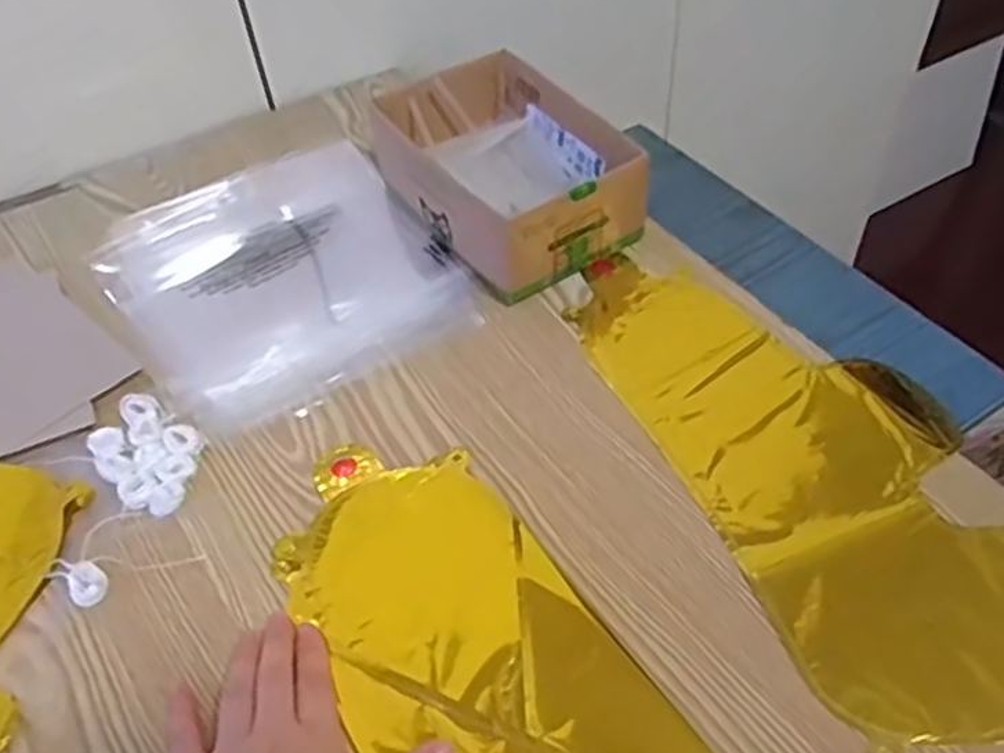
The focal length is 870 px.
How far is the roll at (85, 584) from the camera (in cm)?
46.7
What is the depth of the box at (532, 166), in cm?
63.1
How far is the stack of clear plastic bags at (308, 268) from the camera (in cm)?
62.5
